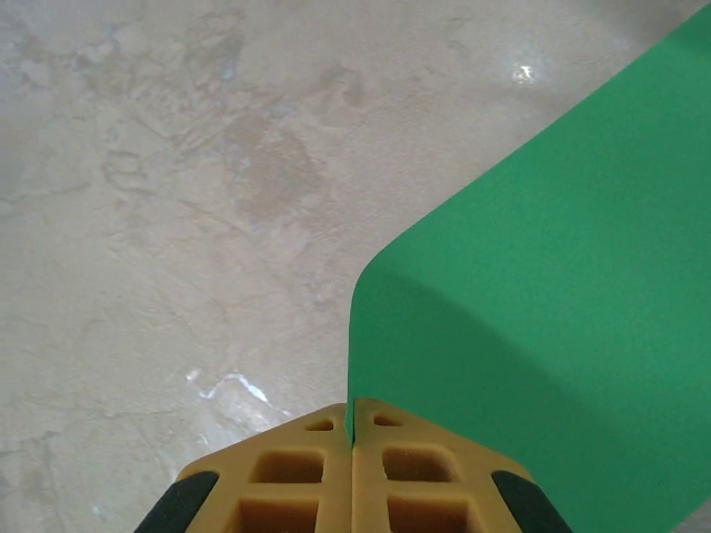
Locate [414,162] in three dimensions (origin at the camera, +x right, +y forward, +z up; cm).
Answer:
(2.5, 17.8, 4.1)

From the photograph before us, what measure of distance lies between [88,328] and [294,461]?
0.567ft

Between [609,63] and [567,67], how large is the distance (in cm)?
1.5

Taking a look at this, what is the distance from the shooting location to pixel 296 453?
0.235 feet

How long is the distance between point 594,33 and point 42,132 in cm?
31.2

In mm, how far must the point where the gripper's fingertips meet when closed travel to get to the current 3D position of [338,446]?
23

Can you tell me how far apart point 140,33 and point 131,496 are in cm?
27.2

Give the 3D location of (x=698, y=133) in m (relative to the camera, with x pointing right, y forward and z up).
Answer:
(0.107, 0.134, 0.040)

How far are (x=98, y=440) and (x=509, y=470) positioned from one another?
17.7 centimetres

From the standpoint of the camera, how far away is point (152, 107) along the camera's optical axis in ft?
0.817

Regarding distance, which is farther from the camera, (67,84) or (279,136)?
(67,84)

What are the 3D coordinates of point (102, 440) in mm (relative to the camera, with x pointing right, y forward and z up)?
(-102, 177, -72)

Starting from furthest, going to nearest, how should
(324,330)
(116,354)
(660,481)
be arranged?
1. (116,354)
2. (324,330)
3. (660,481)

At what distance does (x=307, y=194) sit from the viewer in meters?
0.190

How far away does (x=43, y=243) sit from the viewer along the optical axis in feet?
0.773

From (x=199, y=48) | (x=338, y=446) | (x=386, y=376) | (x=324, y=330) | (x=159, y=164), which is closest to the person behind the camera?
(x=338, y=446)

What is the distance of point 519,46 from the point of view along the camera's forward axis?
18.3 cm

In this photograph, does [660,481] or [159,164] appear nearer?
[660,481]

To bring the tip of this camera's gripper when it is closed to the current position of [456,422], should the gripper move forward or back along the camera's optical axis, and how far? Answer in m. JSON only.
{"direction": "forward", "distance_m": 0.037}

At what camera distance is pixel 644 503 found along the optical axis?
11.0 centimetres

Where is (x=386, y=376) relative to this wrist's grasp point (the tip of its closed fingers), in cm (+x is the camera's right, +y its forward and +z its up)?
(1.0, 4.9, -0.3)

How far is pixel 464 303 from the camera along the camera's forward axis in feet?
0.474

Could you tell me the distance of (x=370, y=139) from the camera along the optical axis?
0.624ft

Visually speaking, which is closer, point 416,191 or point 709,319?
point 709,319

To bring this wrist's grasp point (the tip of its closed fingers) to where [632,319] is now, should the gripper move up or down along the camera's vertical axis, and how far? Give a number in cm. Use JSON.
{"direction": "up", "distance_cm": 1.8}

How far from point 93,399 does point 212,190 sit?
10.6cm

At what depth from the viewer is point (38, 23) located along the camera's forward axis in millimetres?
334
